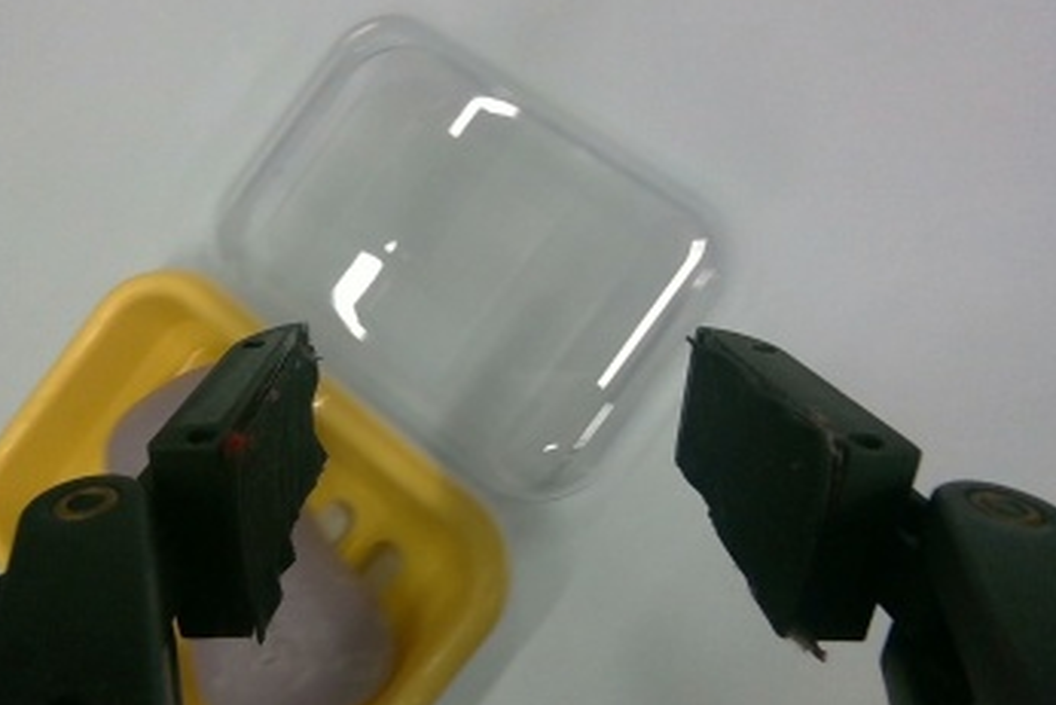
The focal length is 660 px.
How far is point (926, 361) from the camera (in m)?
0.175
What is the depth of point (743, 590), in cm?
17.7
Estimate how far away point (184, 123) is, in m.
0.219
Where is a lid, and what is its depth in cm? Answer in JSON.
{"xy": [480, 254], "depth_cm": 19.6}
